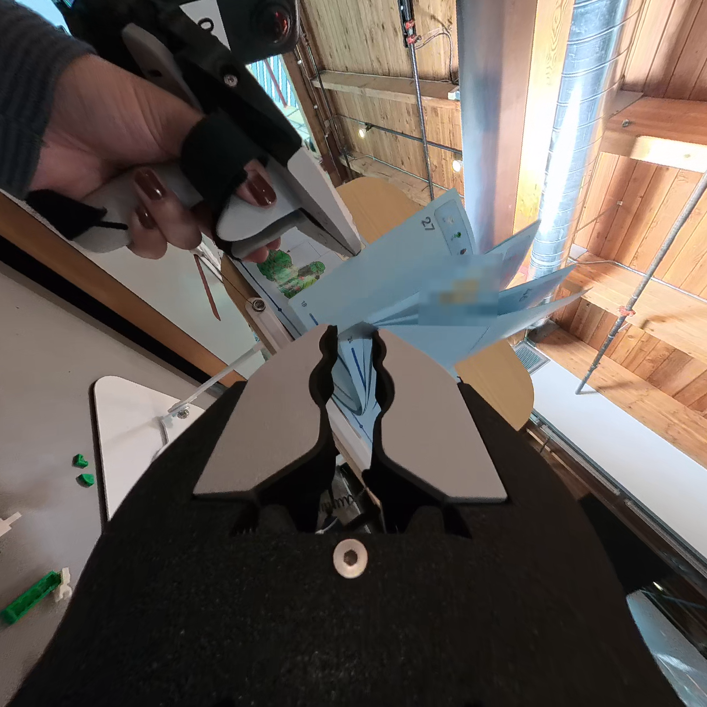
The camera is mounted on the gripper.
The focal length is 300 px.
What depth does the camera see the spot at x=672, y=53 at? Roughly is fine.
6 feet.
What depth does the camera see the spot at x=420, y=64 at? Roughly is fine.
11 feet.
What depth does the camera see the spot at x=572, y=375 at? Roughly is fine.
12 feet.
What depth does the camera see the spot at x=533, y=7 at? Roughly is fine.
5 feet.
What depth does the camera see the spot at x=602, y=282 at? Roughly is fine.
9 feet.
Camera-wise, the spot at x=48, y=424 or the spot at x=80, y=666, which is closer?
The spot at x=80, y=666.
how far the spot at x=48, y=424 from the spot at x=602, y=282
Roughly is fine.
12 feet.
